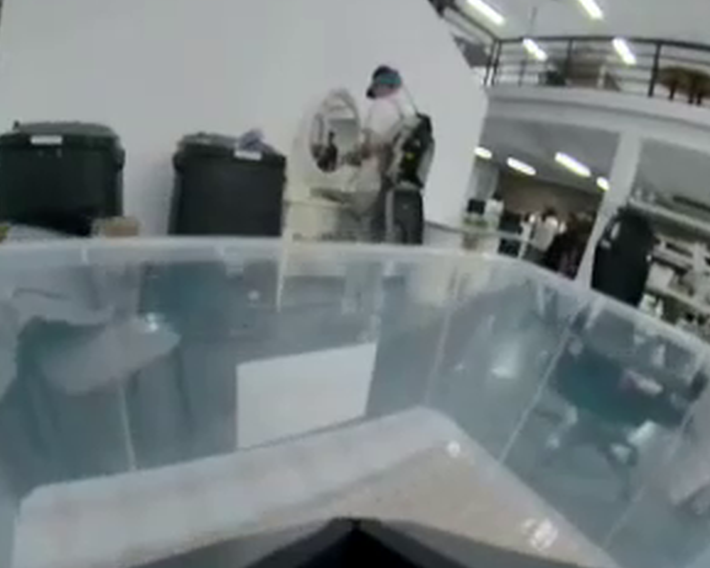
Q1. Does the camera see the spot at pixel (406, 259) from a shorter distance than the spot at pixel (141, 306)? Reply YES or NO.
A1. NO

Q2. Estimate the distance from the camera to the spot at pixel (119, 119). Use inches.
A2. 75.9

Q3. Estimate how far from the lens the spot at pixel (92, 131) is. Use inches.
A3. 57.2

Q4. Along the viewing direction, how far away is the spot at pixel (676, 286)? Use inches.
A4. 158.4

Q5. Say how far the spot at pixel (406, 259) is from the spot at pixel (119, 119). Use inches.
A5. 91.7

